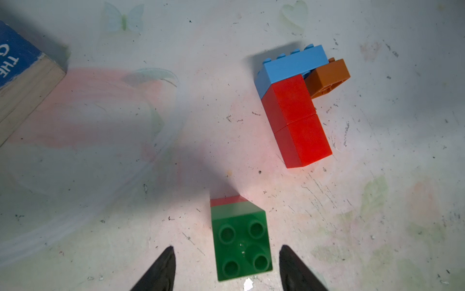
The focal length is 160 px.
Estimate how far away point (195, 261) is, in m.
0.158
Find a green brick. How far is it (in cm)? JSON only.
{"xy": [243, 254], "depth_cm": 9.1}
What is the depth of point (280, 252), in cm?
9.2
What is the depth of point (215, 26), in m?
0.182
